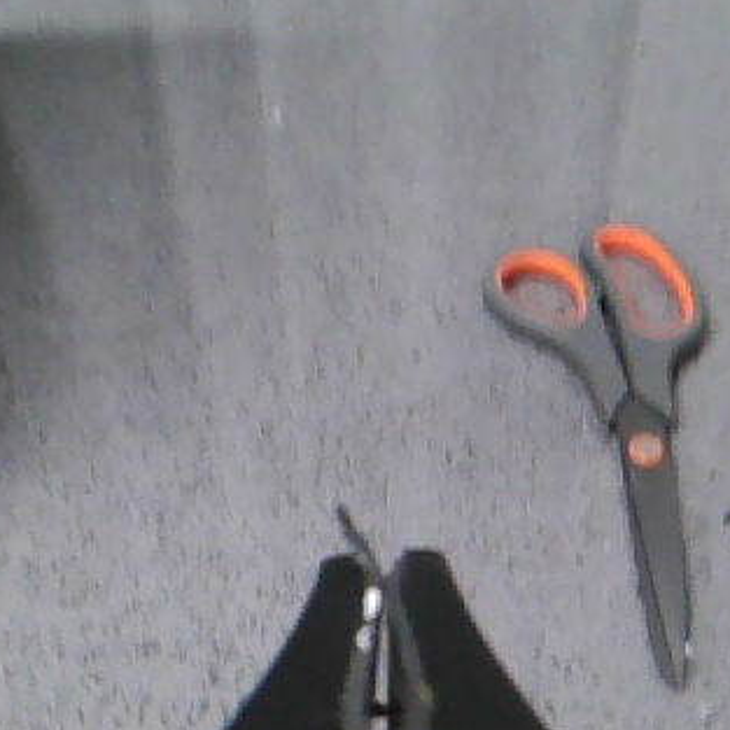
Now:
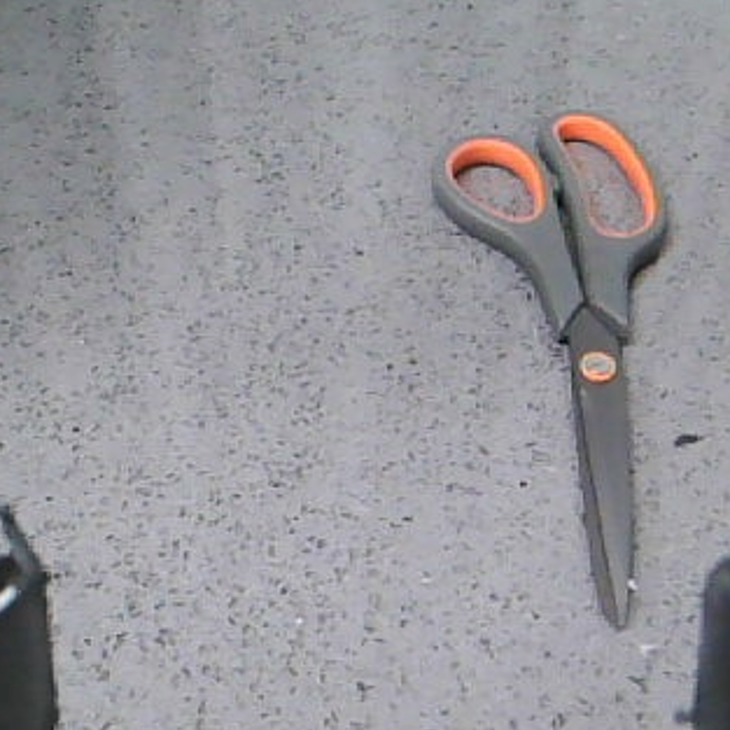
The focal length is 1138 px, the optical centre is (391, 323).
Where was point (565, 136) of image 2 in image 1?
[606, 247]
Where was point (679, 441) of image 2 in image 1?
[729, 518]
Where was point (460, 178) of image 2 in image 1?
[509, 289]
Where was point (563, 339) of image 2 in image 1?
[611, 426]
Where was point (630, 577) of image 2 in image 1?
[687, 643]
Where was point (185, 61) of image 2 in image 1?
[254, 198]
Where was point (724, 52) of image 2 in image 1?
out of view
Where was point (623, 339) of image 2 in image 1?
[670, 425]
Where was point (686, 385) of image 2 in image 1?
out of view
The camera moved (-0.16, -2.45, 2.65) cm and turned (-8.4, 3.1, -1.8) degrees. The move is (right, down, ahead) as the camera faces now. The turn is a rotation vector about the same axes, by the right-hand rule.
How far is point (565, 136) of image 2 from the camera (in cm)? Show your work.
Match in image 1: (606, 247)
Lens distortion: small
Without the rotation = (606, 247) rotated by (8.4, -3.1, 1.8) degrees = (551, 84)
Disparity in y = 84 - 136 = -52 px
Pixels from centre = 84 - 323 = -239 px
Depth = (focal length · move down - pixels from centre · move ahead) / disparity = (1138 · (-2.45) - (-239) · 2.65) / (-52) = (-2788.1 - (-633.35)) / (-52) = -2154.75 / (-52) = 41.4 cm
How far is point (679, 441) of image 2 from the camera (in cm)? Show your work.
Match in image 1: (729, 518)
Lens distortion: small
Without the rotation = (729, 518) rotated by (8.4, -3.1, 1.8) degrees = (655, 357)
Disparity in y = 357 - 441 = -84 px
Pixels from centre = 357 - 323 = 34 px
Depth = (focal length · move down - pixels from centre · move ahead) / disparity = (1138 · (-2.45) - 34 · 2.65) / (-84) = (-2788.1 - 90.1) / (-84) = -2878.2 / (-84) = 34.3 cm
